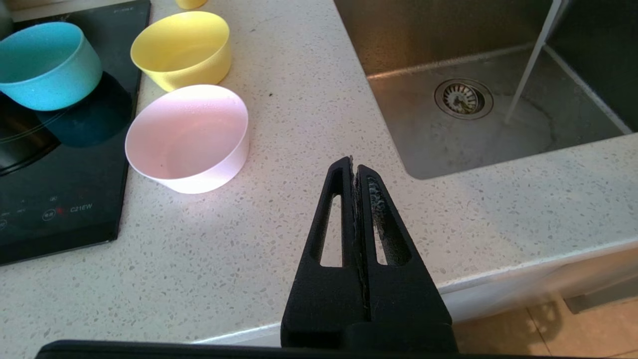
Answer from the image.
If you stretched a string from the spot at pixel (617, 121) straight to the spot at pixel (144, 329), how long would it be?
About 79.6 centimetres
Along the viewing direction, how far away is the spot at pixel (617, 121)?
About 59.2 centimetres
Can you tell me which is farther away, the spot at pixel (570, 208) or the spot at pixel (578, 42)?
The spot at pixel (578, 42)
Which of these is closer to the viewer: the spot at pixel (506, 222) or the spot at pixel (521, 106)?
The spot at pixel (506, 222)
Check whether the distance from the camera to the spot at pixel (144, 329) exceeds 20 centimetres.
Yes
